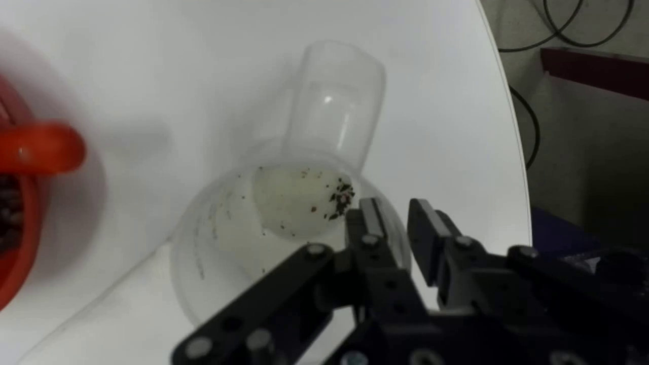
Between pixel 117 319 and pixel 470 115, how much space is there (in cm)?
24.8

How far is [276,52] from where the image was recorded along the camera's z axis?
19.2 cm

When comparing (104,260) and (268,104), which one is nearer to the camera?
(268,104)

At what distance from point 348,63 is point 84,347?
24.7cm

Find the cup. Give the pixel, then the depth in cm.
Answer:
(299, 203), 21.6 cm

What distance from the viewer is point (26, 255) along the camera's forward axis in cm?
18.1

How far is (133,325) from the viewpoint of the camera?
24.1 centimetres

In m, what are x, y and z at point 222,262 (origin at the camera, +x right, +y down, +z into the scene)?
(-0.061, 0.047, 0.221)

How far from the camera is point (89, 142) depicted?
20.7cm

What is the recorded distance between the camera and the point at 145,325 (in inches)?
9.52

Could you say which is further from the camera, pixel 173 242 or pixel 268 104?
pixel 173 242

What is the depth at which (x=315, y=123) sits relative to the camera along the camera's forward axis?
20.3 centimetres

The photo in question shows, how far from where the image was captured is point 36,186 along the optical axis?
0.177 meters

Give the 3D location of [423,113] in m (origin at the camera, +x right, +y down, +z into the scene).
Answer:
(0.053, -0.038, 0.199)

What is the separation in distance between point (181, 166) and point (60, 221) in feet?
0.272

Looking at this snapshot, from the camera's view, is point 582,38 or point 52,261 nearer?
point 52,261

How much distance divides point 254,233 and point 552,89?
0.929 meters

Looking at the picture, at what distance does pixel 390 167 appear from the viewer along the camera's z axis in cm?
20.9
